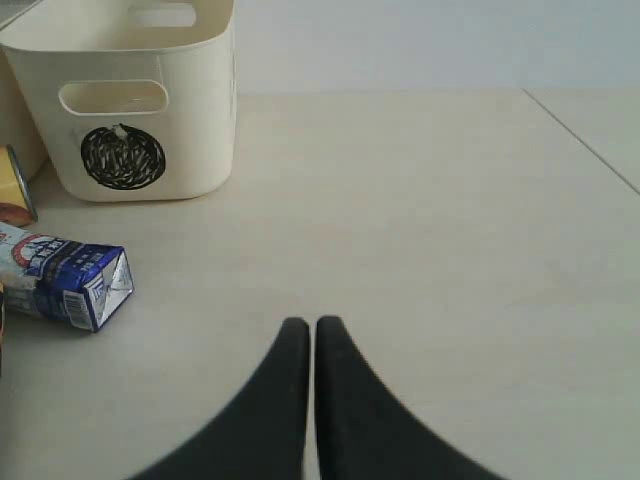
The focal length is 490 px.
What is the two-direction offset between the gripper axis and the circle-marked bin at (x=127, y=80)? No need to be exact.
Left 0.14 metres / up 0.04 metres

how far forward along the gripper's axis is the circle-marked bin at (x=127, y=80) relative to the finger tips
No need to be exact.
About 0.29 metres

